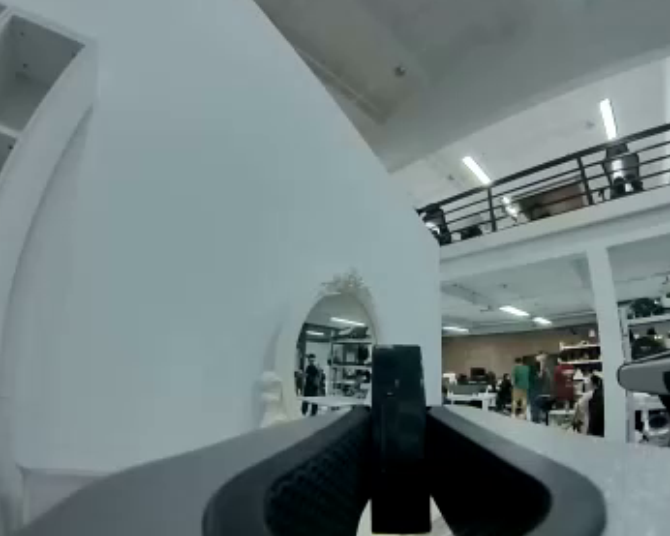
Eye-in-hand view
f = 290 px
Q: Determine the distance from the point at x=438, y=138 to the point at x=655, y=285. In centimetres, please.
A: 440
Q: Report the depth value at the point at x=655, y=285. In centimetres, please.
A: 269
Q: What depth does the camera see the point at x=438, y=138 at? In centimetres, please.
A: 485
